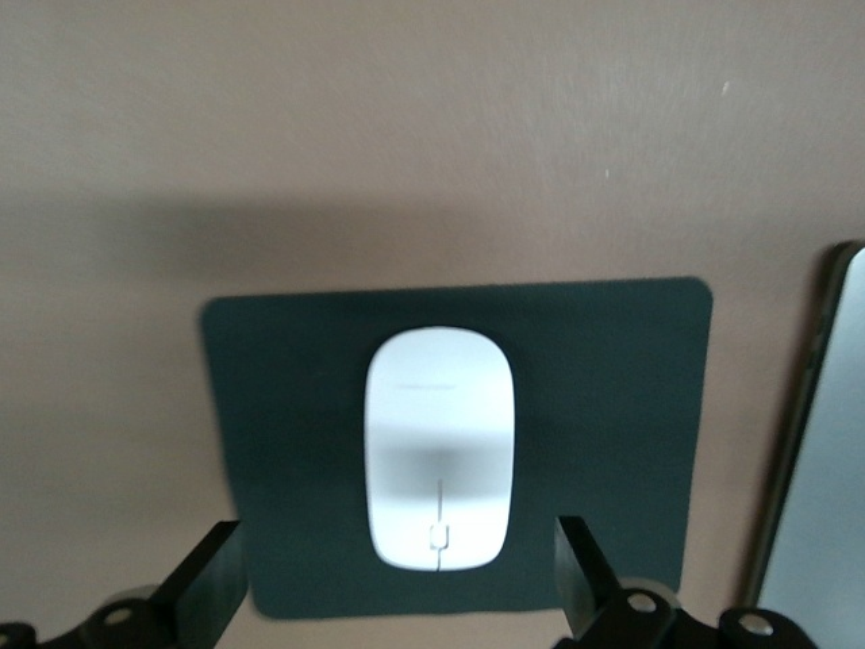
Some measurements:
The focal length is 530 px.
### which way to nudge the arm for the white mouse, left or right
right

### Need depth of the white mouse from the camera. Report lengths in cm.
21.2cm

